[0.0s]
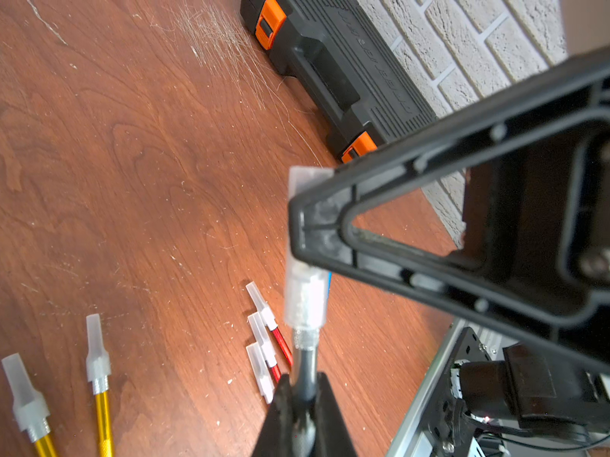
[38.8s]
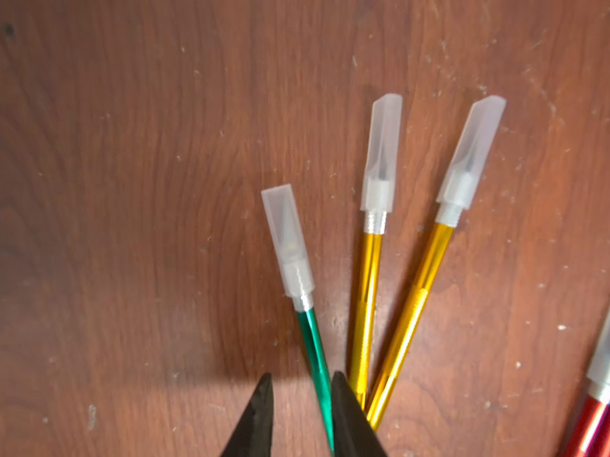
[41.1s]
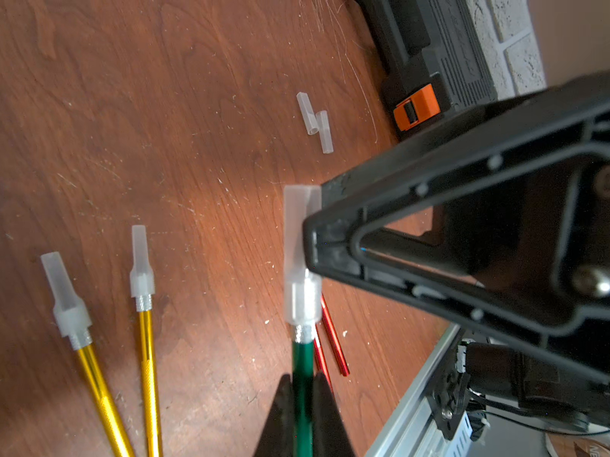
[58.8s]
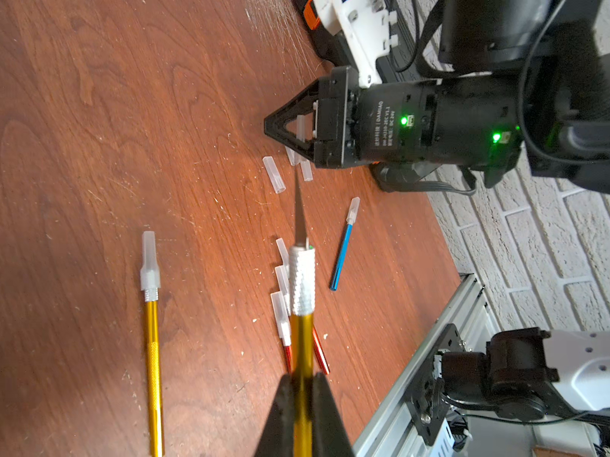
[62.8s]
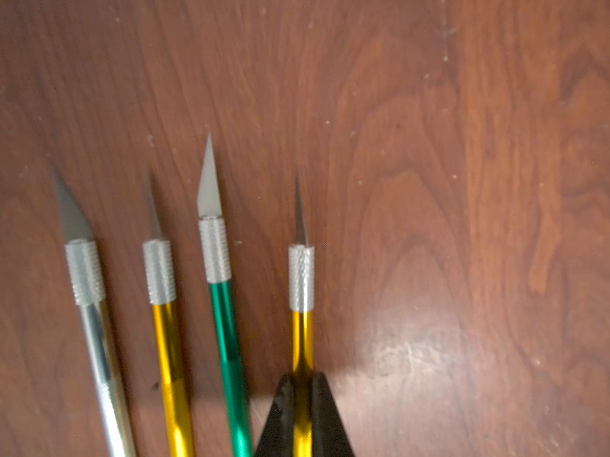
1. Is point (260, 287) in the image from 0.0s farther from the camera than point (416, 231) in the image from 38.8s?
Yes
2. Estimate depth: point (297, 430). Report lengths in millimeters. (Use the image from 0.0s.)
Roughly 65 millimeters
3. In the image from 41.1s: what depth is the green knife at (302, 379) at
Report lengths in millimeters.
Roughly 82 millimeters
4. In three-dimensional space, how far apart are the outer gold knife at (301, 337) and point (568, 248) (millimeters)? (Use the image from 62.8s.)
Roughly 103 millimeters
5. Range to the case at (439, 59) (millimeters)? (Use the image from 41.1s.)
Roughly 328 millimeters
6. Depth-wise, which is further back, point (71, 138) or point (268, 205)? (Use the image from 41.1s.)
Point (268, 205)
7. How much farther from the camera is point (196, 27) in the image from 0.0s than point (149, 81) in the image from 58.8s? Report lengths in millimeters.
119 millimeters
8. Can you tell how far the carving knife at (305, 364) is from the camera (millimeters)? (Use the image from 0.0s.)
Roughly 75 millimeters
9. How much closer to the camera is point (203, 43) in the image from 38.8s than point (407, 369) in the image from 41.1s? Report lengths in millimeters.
206 millimeters
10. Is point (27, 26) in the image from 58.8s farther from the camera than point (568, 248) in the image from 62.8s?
Yes
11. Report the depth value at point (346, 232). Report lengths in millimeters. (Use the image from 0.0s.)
Roughly 63 millimeters
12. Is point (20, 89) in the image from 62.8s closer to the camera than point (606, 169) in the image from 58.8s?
Yes
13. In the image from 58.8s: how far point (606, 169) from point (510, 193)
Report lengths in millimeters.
Roughly 446 millimeters
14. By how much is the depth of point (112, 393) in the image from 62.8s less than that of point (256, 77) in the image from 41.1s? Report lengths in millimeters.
151 millimeters
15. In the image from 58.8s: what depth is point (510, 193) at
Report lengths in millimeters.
Roughly 538 millimeters
